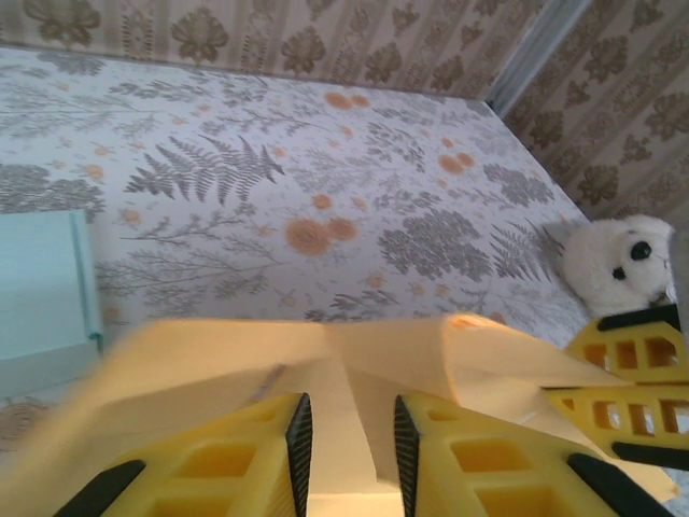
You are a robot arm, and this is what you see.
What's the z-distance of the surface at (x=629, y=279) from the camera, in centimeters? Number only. 45.5
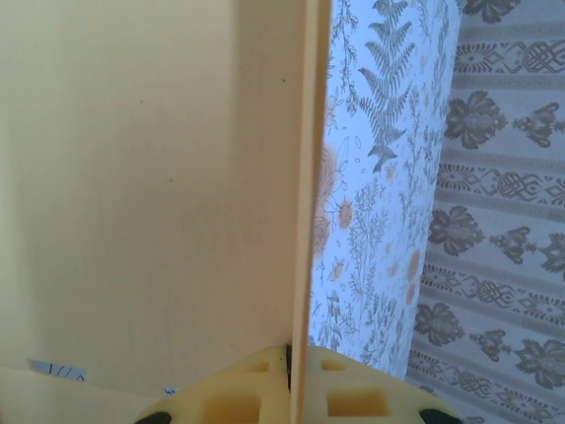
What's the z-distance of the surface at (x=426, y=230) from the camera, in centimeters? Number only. 47.5
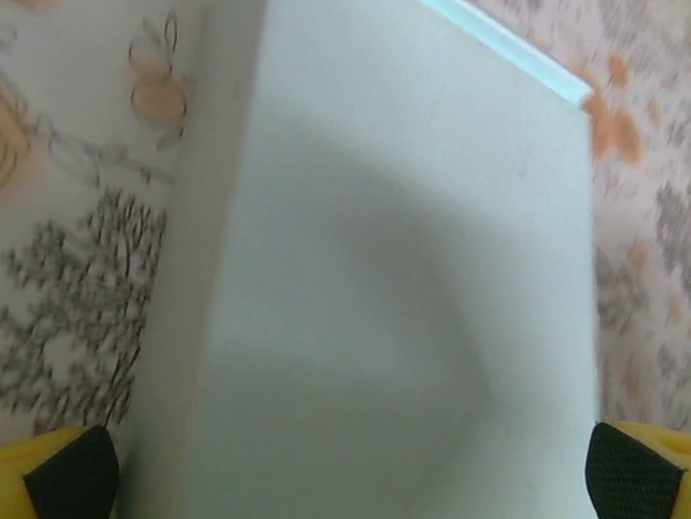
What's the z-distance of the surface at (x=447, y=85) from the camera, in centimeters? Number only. 11.8
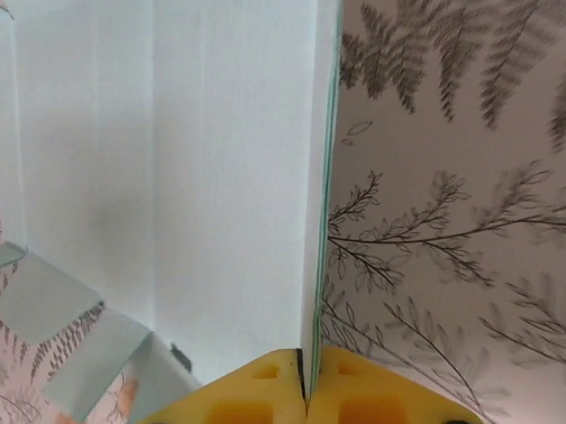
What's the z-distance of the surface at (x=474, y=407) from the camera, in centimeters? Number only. 11.4
